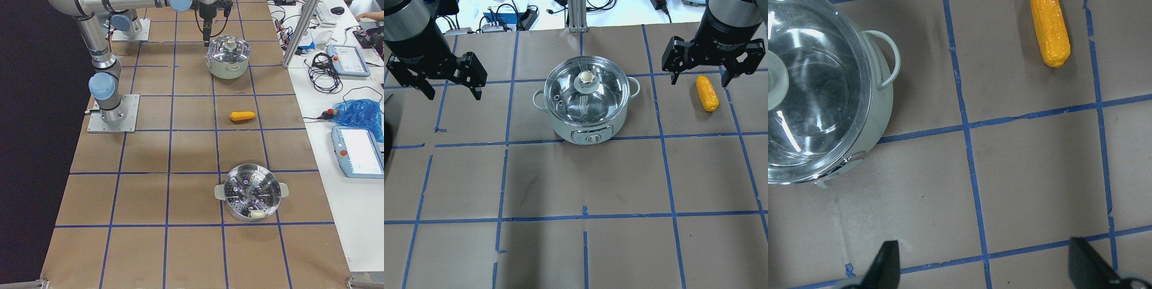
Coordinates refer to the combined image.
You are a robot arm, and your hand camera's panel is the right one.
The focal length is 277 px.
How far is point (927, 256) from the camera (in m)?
0.49
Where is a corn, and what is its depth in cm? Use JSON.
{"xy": [1050, 31], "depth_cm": 43.3}
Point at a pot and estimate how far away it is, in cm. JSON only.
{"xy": [822, 90], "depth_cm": 41.7}
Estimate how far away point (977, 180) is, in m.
0.49
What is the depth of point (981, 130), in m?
0.48
